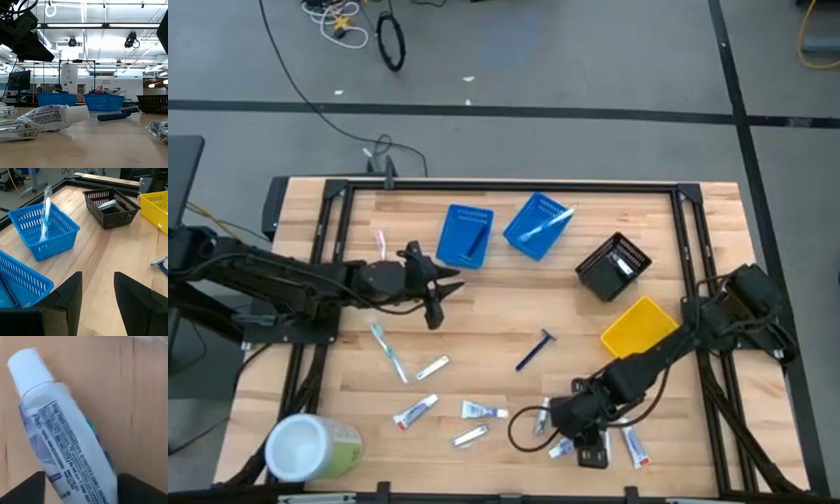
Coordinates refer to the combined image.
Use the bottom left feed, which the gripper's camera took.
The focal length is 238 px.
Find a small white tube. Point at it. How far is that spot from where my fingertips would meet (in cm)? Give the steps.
Where the fingertips would meet: pixel (87, 481), depth: about 10.9 cm
Small white tube: pixel (66, 472), depth: about 8.9 cm
Ahead = object depth - fingertip depth = 8.9 - 10.9 = -2.0 cm
Right of the fingertips: about -1.0 cm
Down from the fingertips: about -0.7 cm
Distance = sqrt(ahead^2 + right^2 + down^2) = sqrt((-2.0)^2 + (-1.0)^2 + (-0.7)^2) = 2.3 cm
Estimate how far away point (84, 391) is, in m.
0.102
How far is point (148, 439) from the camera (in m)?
0.095
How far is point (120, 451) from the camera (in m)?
0.100
